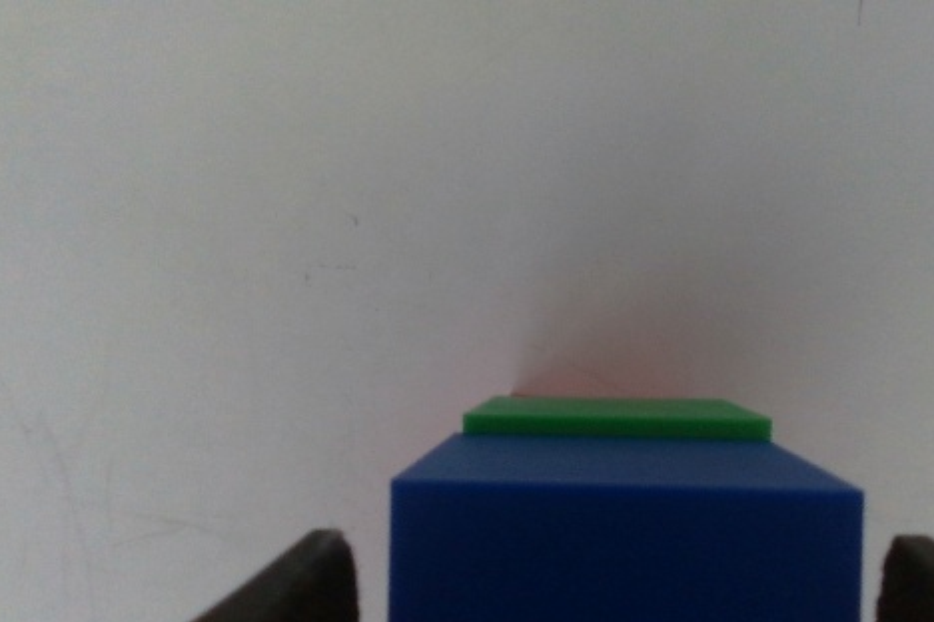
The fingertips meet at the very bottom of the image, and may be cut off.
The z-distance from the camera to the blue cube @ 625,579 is 4.7 inches.
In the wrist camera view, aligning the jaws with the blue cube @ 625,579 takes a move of 0.0 inches right and 0.1 inches up.
